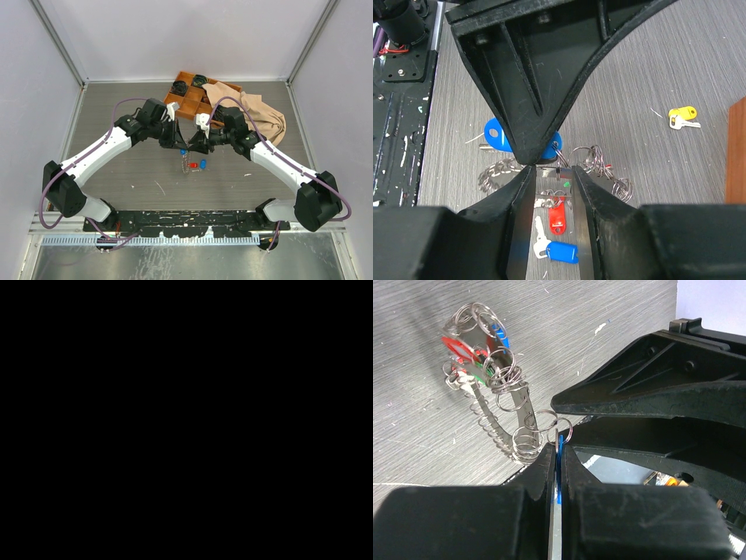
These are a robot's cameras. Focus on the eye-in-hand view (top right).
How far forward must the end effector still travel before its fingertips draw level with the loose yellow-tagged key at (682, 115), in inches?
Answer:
roughly 7.6 inches
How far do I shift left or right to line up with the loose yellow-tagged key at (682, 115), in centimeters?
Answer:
21.0 centimeters to the right
